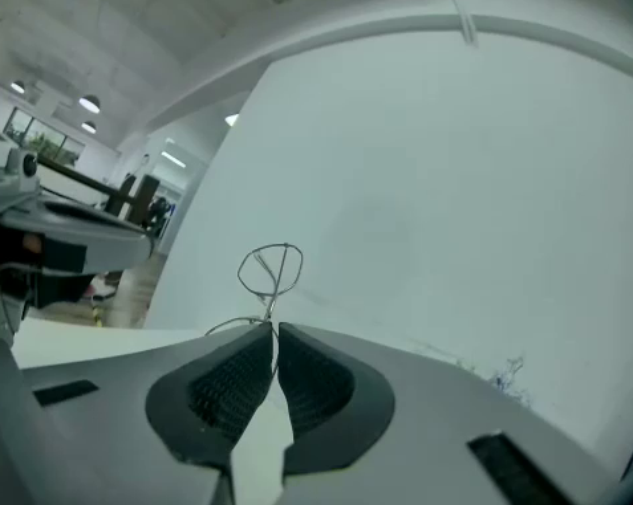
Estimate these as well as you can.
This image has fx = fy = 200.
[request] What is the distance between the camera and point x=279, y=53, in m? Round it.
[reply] 0.80
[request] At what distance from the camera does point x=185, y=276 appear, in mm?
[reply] 689
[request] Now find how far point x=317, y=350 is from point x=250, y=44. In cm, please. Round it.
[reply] 192
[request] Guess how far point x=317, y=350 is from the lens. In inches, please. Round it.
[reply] 3
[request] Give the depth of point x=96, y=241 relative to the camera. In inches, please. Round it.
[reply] 3
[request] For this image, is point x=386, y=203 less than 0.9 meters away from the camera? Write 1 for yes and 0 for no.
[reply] 1
